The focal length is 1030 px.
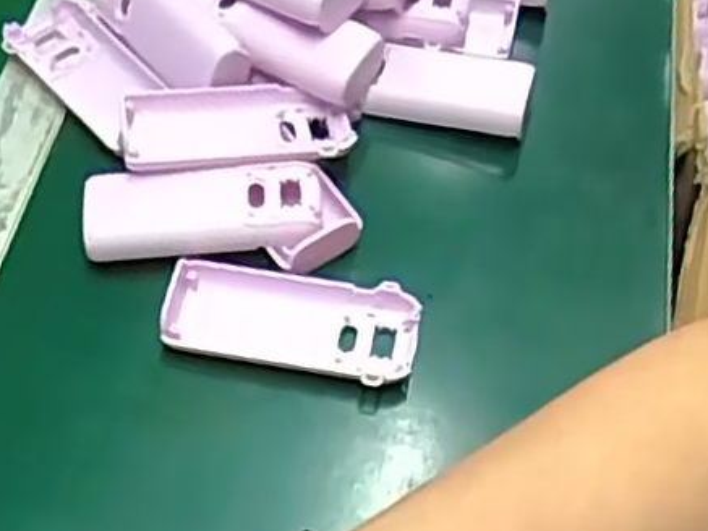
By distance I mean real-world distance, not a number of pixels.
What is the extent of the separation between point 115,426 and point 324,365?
0.09 meters

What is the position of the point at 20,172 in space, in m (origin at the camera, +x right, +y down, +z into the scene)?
(-0.161, -0.045, 0.498)

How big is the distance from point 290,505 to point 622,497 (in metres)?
0.13

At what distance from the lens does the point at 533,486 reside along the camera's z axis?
350 mm

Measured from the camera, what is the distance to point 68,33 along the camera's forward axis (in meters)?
0.54

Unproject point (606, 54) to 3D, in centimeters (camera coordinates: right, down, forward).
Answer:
(13.6, -11.4, 56.6)

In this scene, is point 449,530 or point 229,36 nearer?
point 449,530

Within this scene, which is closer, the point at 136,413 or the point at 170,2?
the point at 136,413

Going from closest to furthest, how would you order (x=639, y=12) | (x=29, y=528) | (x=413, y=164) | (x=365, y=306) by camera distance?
(x=29, y=528)
(x=365, y=306)
(x=413, y=164)
(x=639, y=12)

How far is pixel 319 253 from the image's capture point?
461 mm

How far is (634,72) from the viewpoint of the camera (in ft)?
1.85

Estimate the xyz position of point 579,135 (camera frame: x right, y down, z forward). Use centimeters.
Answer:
(11.3, -6.5, 52.7)

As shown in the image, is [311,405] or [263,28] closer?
[311,405]

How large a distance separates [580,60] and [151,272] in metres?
0.26

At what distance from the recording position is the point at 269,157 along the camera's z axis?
1.552 feet

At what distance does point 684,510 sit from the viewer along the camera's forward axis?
1.150ft

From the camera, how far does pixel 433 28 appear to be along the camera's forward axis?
20.63 inches

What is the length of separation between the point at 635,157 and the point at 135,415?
0.28 meters

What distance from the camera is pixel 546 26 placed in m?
0.56

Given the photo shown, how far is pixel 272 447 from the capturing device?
1.384ft

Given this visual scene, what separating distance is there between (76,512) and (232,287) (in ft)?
0.38

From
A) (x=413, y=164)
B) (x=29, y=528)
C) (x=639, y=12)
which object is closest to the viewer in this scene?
(x=29, y=528)

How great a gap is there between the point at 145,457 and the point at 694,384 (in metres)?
0.21
